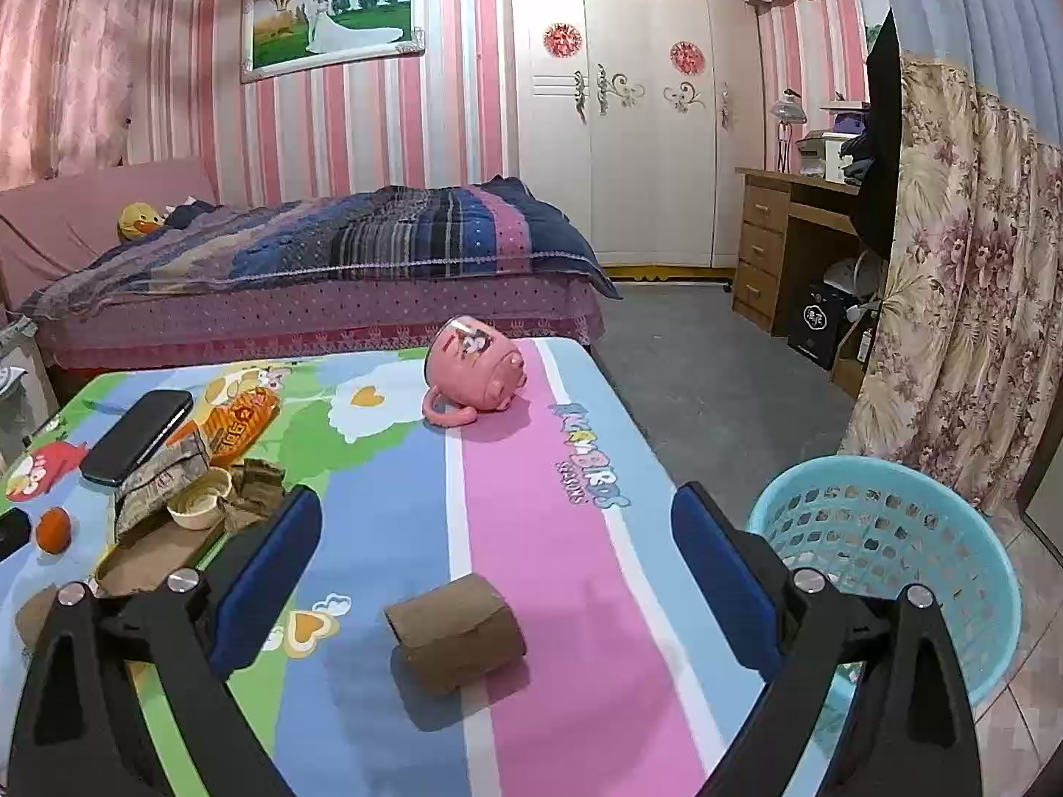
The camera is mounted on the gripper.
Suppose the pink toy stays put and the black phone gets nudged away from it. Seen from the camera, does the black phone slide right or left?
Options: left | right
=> left
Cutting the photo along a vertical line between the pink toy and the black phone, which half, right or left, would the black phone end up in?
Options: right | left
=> left
